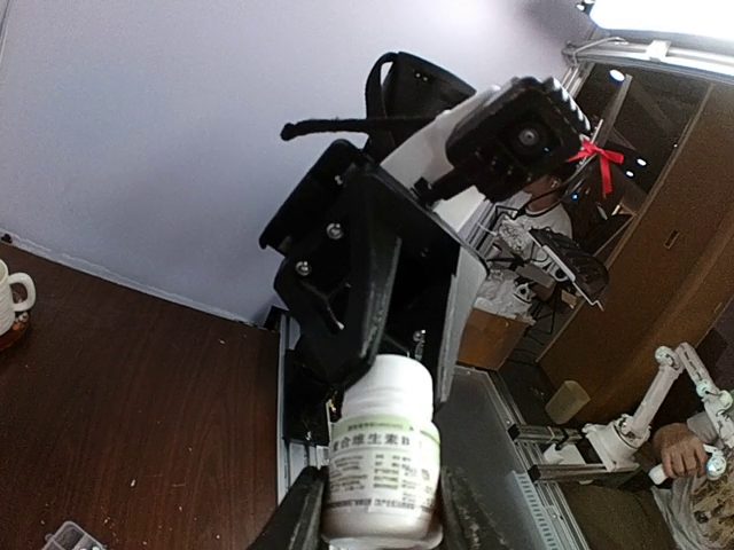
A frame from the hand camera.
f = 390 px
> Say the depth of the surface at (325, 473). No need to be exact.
9 centimeters
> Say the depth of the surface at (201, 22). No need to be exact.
46 centimeters
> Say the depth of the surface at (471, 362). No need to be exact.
92 centimeters
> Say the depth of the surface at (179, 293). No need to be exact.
70 centimeters
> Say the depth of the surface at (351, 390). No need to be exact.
10 centimeters
